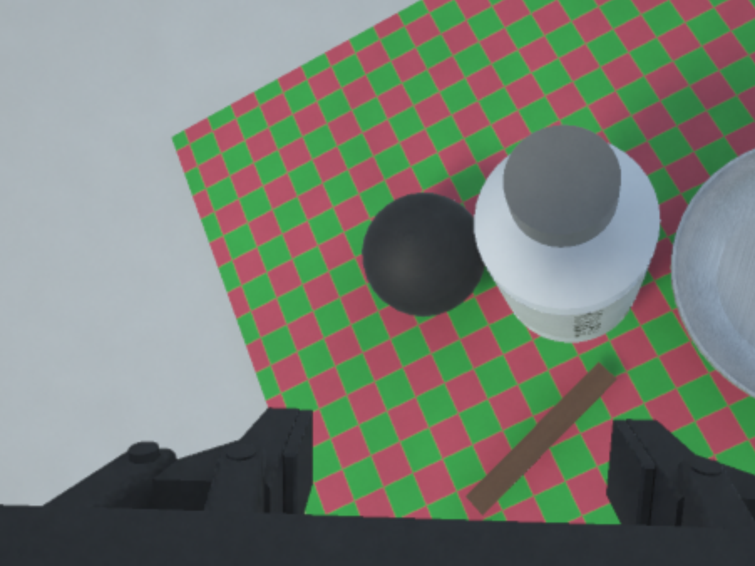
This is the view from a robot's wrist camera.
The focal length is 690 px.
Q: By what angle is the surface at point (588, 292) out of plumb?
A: around 33°
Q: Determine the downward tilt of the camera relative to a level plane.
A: around 70°
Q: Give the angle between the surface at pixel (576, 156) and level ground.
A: around 0°
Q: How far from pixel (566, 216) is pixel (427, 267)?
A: around 0.087 m
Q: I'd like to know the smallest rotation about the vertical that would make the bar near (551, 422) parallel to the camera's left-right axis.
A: around 43°
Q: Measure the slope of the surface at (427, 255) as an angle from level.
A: around 22°
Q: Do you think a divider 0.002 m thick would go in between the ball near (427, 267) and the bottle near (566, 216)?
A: yes
